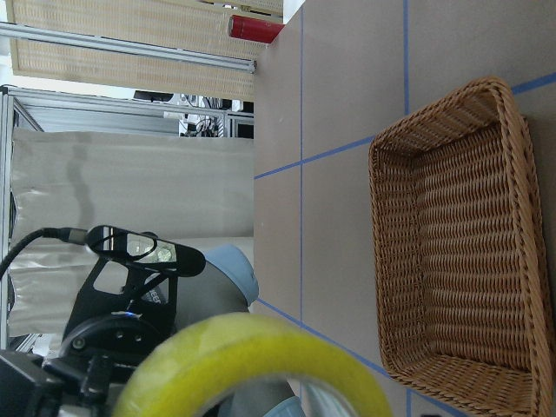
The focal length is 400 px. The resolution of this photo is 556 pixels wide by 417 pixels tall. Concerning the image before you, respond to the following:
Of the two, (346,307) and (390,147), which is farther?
(346,307)

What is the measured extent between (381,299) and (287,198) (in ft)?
1.804

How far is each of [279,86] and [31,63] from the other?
0.974m

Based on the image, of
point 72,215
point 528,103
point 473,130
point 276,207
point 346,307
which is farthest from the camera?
point 72,215

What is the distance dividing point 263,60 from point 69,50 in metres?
0.755

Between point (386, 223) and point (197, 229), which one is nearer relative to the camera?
point (386, 223)

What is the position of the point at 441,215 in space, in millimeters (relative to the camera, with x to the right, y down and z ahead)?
(226, 12, 553)

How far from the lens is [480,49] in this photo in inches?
19.72

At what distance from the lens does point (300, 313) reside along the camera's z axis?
3.315ft

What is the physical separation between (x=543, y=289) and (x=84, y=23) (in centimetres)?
166.6

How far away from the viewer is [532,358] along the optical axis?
36.8cm

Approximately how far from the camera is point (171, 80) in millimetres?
1700

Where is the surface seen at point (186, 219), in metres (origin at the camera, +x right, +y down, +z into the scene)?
(-0.394, 0.053, 1.718)

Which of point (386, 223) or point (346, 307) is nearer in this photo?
point (386, 223)

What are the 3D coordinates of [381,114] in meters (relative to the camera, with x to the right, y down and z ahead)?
(0.180, -0.161, 0.695)

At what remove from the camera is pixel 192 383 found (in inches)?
8.24

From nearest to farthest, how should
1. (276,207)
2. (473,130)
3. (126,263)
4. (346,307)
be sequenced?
1. (126,263)
2. (473,130)
3. (346,307)
4. (276,207)

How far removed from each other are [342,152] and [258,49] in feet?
2.724

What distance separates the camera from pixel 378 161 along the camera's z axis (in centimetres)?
60.8

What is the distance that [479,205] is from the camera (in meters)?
0.493

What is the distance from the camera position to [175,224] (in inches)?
66.90

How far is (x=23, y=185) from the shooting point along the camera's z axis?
153.2 centimetres

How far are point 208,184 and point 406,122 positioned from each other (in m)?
1.336
